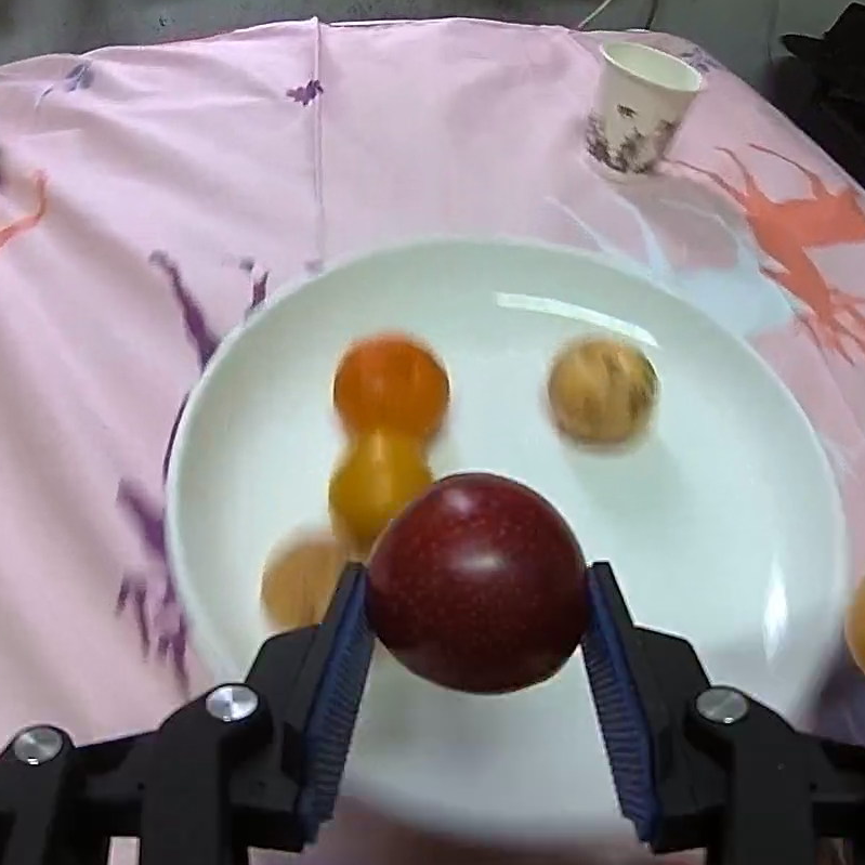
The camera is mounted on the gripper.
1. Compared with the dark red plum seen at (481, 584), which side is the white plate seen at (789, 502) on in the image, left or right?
right
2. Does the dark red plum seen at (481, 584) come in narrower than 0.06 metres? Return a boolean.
true
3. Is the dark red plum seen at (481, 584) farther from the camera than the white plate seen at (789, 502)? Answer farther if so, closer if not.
closer
